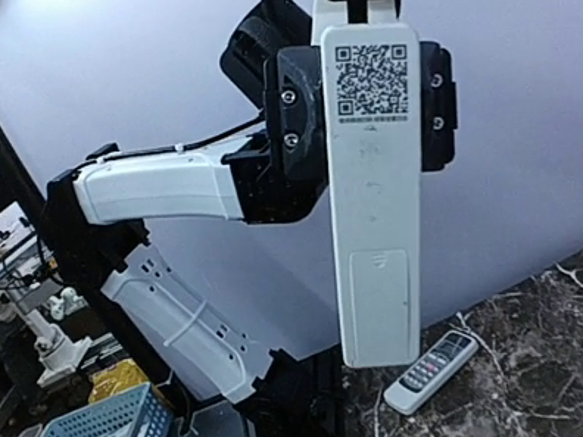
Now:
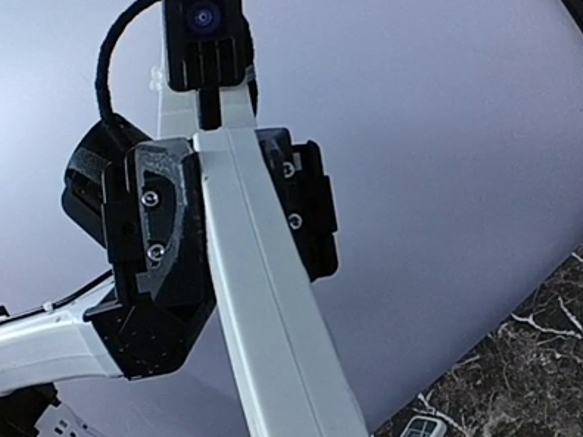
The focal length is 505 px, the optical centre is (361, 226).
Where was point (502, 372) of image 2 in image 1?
[538, 313]
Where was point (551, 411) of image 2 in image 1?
[573, 356]
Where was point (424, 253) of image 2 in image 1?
[496, 189]
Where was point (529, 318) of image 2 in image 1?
[572, 272]
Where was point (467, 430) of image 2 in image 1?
[496, 354]
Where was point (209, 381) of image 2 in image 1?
[275, 255]
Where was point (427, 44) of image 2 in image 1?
[548, 5]
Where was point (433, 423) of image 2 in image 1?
[467, 340]
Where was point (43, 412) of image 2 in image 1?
[133, 249]
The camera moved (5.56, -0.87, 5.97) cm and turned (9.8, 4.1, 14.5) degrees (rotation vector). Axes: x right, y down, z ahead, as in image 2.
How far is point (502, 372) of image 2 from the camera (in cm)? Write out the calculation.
Same point in image 1: (538, 313)
Lens distortion: too large to triangulate
Depth by eye ≈ 56.0 cm
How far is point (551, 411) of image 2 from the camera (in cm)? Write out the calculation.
Same point in image 1: (573, 356)
Lens distortion: too large to triangulate
Depth by eye ≈ 46.3 cm
